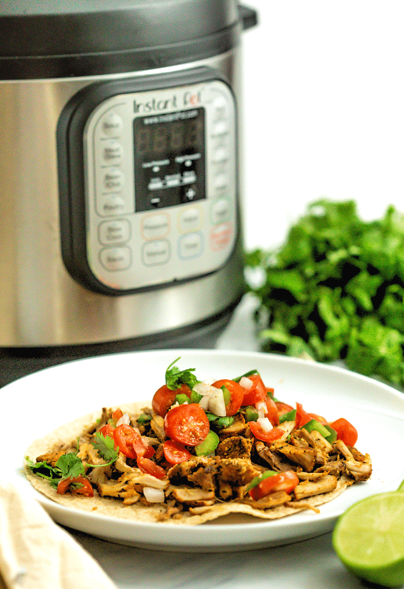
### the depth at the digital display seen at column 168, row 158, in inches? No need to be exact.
~29 inches.

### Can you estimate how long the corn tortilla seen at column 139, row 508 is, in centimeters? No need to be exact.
~16 centimeters.

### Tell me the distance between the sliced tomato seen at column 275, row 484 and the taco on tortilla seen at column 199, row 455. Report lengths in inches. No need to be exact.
~2 inches.

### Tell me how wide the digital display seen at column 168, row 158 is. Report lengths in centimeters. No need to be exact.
~6 centimeters.

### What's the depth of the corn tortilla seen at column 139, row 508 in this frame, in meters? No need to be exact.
~0.61 meters.

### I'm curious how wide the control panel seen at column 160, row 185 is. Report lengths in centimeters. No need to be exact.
~13 centimeters.

